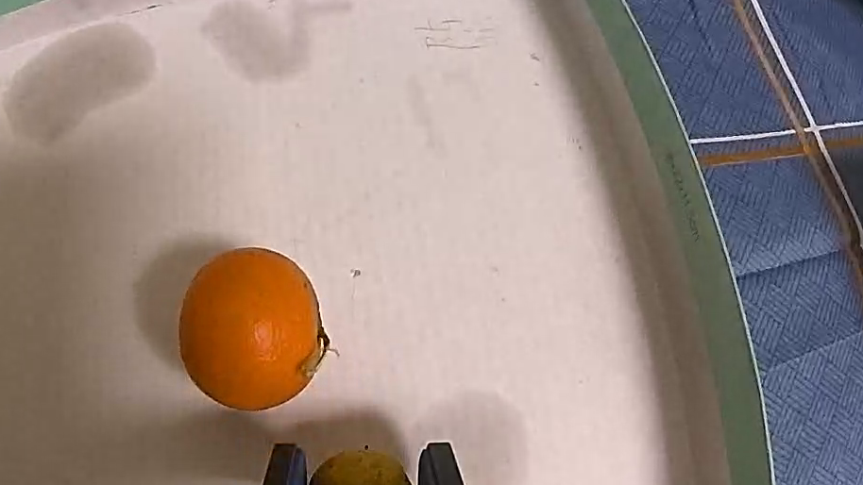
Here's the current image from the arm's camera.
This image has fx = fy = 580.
Query: Is the width of the orange at 250,317 small enough for fingers that open to 2 centimetres?
Result: no
Query: which way would the orange at 250,317 have to go, left or right, to be in the middle of the frame horizontally?
Result: right
